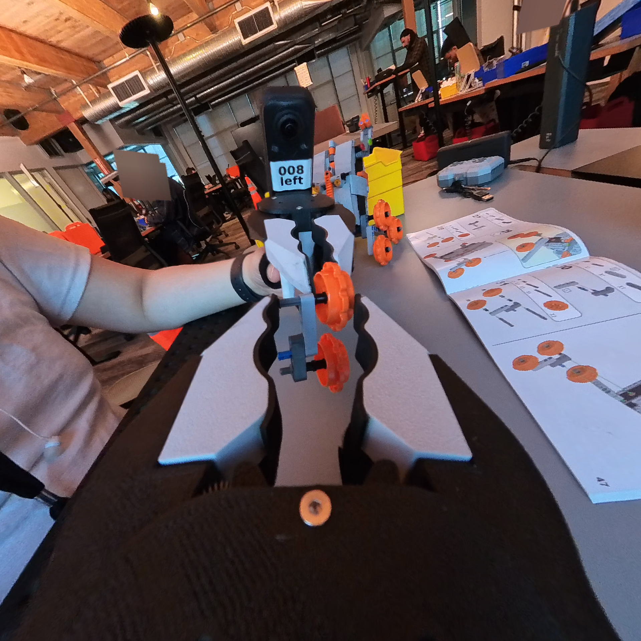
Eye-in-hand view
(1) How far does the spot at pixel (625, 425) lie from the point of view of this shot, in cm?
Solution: 13.9 cm.
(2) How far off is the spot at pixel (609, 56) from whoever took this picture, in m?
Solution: 1.443 m.
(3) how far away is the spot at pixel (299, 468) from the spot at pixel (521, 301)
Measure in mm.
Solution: 220 mm.
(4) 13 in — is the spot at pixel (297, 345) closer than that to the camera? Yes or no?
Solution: Yes.
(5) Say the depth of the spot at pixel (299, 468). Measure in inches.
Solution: 7.2 in.
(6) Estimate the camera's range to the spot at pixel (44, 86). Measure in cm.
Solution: 457.6 cm.
